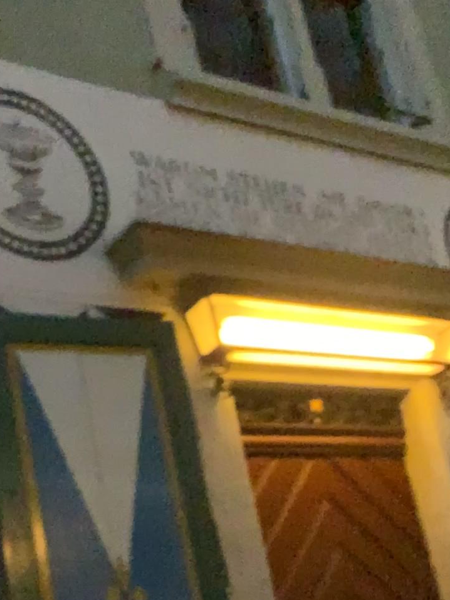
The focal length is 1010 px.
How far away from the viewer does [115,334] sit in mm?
3450

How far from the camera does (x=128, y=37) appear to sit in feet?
14.1

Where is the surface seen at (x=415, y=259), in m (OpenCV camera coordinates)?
(0.87, -0.18, 4.69)

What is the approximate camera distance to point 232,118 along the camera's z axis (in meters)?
4.48

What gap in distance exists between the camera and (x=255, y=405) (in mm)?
4017

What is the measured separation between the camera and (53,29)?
4.06 m

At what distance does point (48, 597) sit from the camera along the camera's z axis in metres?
2.88

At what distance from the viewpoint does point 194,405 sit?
141 inches

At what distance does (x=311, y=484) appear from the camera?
407 cm

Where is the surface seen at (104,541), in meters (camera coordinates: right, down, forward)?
(-0.37, 0.75, 3.09)

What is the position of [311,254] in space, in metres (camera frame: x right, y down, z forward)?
(0.36, -0.18, 4.20)

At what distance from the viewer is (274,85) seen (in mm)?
4957
